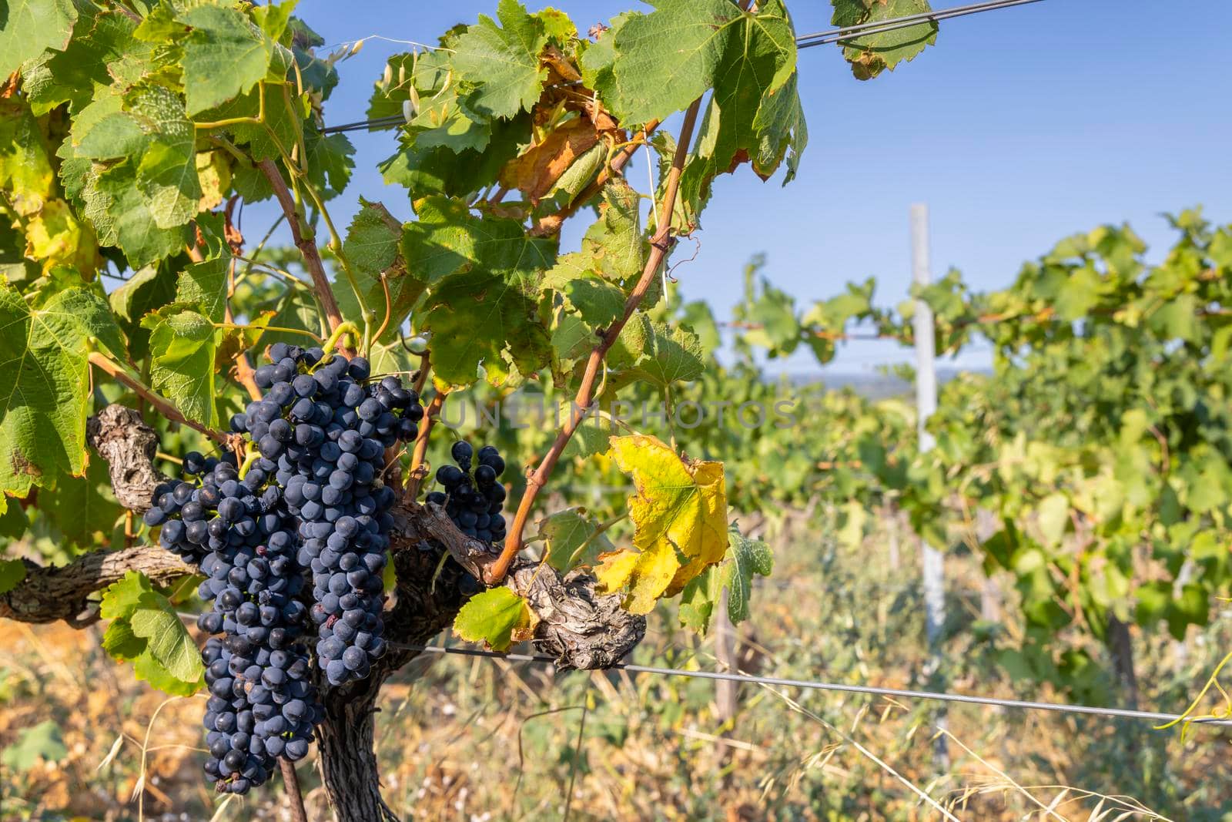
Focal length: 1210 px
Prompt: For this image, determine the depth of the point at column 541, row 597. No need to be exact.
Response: 67 cm

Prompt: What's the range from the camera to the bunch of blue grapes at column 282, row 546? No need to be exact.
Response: 67 cm

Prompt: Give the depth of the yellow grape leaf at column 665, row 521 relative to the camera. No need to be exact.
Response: 62 cm

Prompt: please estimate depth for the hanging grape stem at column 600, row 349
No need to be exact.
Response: 65 cm

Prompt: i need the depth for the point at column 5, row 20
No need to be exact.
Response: 66 cm

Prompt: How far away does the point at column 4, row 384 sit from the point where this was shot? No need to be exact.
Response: 66 cm

